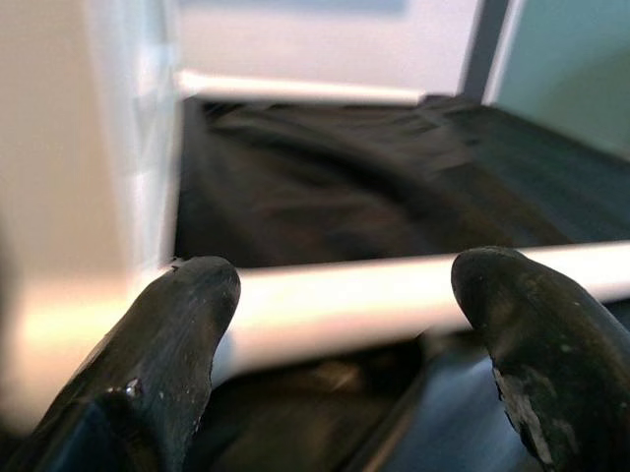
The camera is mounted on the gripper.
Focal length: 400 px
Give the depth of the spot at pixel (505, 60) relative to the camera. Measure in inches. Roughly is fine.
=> Around 31 in.
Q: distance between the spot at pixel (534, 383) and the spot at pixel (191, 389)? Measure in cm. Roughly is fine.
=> It comes to 6 cm.
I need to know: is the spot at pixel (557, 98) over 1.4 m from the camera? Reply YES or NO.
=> NO
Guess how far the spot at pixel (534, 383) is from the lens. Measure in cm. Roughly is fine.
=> Close to 7 cm.
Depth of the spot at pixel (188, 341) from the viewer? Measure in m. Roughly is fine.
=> 0.07 m.
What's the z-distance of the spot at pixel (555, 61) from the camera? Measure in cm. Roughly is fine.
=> It's about 84 cm away.
